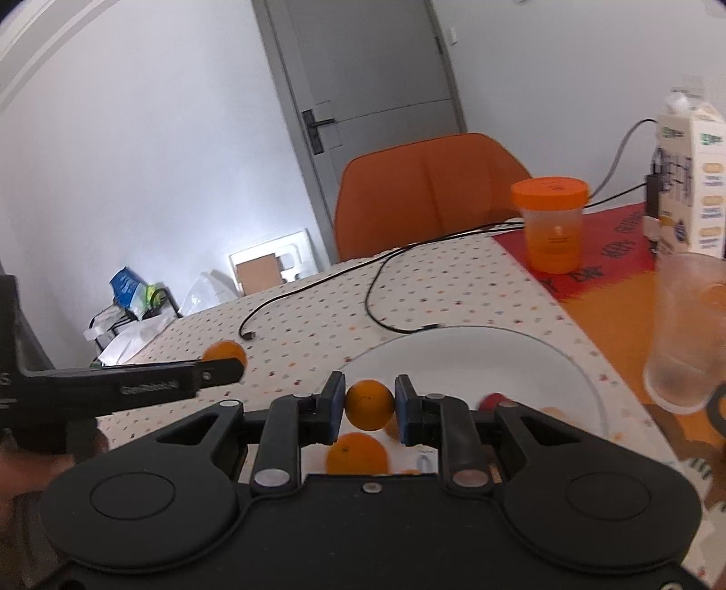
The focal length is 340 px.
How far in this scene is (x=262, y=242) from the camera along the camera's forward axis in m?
1.742

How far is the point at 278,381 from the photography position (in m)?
0.340

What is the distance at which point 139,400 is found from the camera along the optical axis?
0.129 m

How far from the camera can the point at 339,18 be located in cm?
124.7

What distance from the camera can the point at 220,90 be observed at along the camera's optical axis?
1.353m

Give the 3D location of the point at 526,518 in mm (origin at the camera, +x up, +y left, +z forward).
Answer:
(-36, -25, 42)

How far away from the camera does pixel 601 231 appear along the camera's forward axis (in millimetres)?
448

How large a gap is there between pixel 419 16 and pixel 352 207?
55.57 inches

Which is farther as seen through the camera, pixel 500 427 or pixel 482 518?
pixel 500 427

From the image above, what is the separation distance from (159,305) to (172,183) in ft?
2.291

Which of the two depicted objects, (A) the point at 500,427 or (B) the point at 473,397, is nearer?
(A) the point at 500,427

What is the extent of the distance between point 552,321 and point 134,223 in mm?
2074

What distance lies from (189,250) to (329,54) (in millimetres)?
1297

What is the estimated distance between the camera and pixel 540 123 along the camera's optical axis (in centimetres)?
92.9

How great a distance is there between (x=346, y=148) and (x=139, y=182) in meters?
1.184

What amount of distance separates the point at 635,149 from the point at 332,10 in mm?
1517

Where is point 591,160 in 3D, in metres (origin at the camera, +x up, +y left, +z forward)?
(0.391, -0.619, 0.749)

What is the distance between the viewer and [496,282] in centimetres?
39.8

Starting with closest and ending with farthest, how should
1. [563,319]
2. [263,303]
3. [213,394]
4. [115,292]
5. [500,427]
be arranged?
[500,427] → [563,319] → [213,394] → [263,303] → [115,292]

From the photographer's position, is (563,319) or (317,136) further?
(317,136)

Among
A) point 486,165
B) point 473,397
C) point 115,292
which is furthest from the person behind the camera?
point 115,292

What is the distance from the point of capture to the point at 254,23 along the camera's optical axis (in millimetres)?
1205

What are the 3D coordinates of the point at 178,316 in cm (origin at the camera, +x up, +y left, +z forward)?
(-10.3, 119.8, 183.8)
